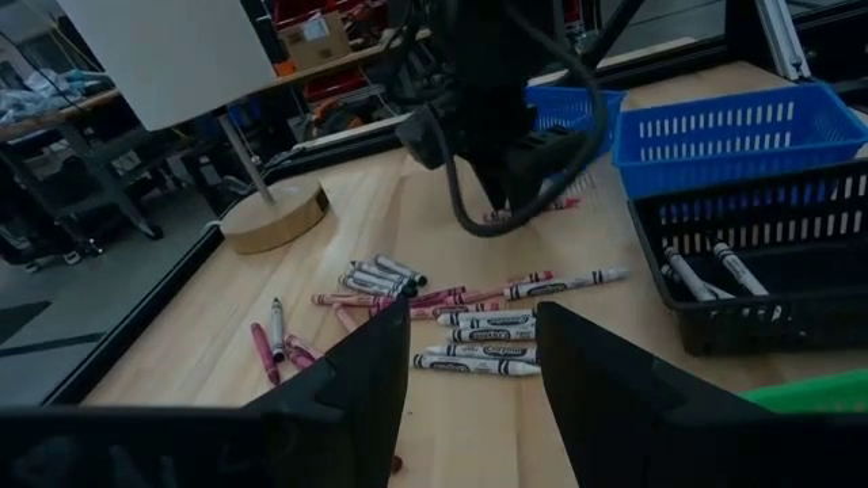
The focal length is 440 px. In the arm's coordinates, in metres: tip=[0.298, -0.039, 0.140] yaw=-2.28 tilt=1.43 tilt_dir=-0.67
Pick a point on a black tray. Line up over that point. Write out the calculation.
Black tray: at (788, 218)
Going straight down, the gripper lands: below the image
Offset right in the image ~ 0.198 m
Offset up in the image ~ 0.171 m
Image right, in the arm's axes = (cos(yaw), sin(yaw)) = (cos(-2.28), sin(-2.28)) = (-0.651, -0.759)
Image up, in the arm's axes = (-sin(yaw), cos(yaw)) = (0.759, -0.651)
Move = offset right * image right + offset up * image up = 0.198 * (-0.651, -0.759) + 0.171 * (0.759, -0.651) = (0.001, -0.262) m
Goal = tip + move = (0.298, -0.039) + (0.001, -0.262) = (0.299, -0.301) m
Distance to move = sqrt(0.001**2 + (-0.262)**2) = 0.262 m
Lined up to begin with (within 0.02 m)? 0.262 >= 0.02, so no
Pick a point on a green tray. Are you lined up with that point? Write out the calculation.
Green tray: at (830, 393)
Going straight down, the gripper lands: below the image
Offset right in the image ~ 0.116 m
Offset up in the image ~ 0.029 m
Image right, in the arm's axes = (cos(yaw), sin(yaw)) = (cos(-2.28), sin(-2.28)) = (-0.651, -0.759)
Image up, in the arm's axes = (-sin(yaw), cos(yaw)) = (0.759, -0.651)
Move = offset right * image right + offset up * image up = 0.116 * (-0.651, -0.759) + 0.029 * (0.759, -0.651) = (-0.054, -0.107) m
Goal = tip + move = (0.298, -0.039) + (-0.054, -0.107) = (0.244, -0.146) m
Distance to move = sqrt((-0.054)**2 + (-0.107)**2) = 0.120 m
Lined up (within 0.02 m)? 0.120 >= 0.02, so no
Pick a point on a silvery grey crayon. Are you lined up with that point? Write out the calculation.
Silvery grey crayon: at (465, 365)
Going straight down, the gripper lands: below the image
Offset right in the image ~ -0.026 m
Offset up in the image ~ 0.128 m
Image right, in the arm's axes = (cos(yaw), sin(yaw)) = (cos(-2.28), sin(-2.28)) = (-0.651, -0.759)
Image up, in the arm's axes = (-sin(yaw), cos(yaw)) = (0.759, -0.651)
Move = offset right * image right + offset up * image up = -0.026 * (-0.651, -0.759) + 0.128 * (0.759, -0.651) = (0.114, -0.064) m
Goal = tip + move = (0.298, -0.039) + (0.114, -0.064) = (0.412, -0.103) m
Distance to move = sqrt(0.114**2 + (-0.064)**2) = 0.131 m
Lined up (within 0.02 m)? 0.131 >= 0.02, so no
